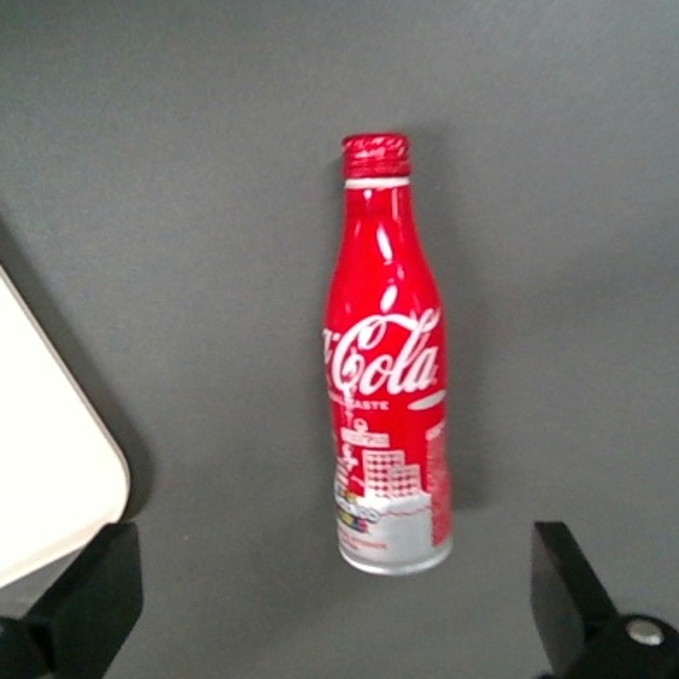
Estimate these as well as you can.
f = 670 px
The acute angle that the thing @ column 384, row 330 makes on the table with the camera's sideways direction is 87°.
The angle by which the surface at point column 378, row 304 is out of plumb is 74°.
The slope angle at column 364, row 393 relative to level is 18°.
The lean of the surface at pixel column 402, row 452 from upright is 79°.
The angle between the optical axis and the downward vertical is 15°.
